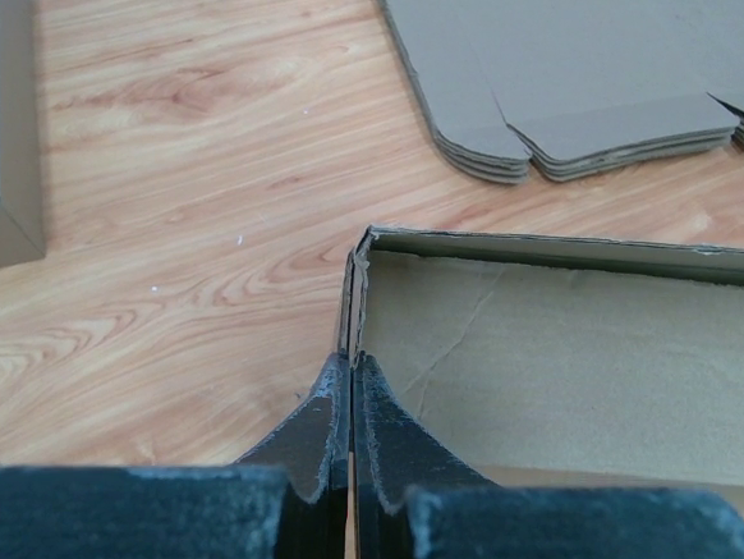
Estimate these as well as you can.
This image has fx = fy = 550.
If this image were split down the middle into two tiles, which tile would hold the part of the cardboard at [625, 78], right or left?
right
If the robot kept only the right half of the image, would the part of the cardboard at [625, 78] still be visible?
yes
